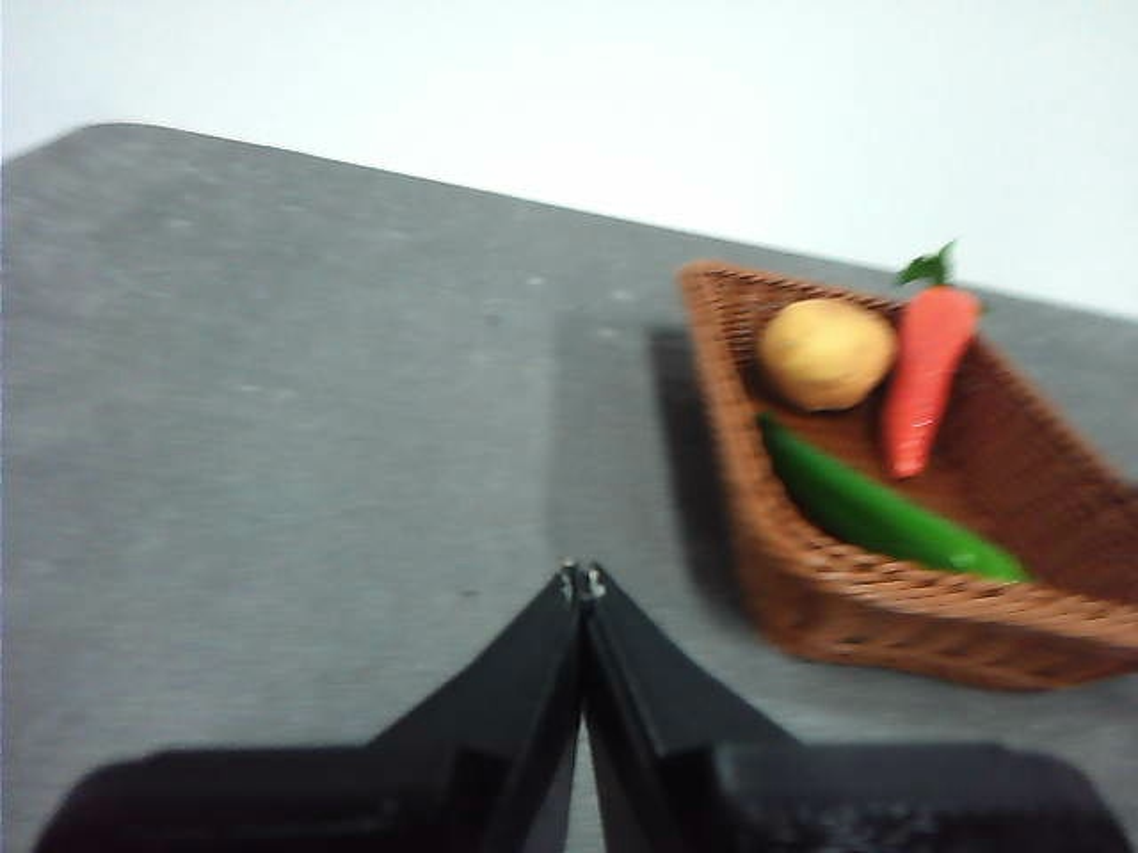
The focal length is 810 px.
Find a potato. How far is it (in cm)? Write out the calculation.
Location: (829, 352)
Opposite edges: (780, 396), (867, 309)
Size in pixels = sqrt((867 - 780)^2 + (396 - 309)^2) = 123 px
Physical size: about 7.1 cm
Distance from the camera = focal length * physical size / size in pixels = 810 * 7.1 / 123 = 46.8 cm
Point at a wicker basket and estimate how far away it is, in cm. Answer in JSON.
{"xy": [891, 613], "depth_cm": 27.5}
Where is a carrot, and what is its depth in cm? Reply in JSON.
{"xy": [923, 375], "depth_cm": 45.3}
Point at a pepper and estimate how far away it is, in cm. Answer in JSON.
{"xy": [882, 514], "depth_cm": 34.8}
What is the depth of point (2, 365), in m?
0.359
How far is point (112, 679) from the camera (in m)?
0.243
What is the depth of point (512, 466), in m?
0.382
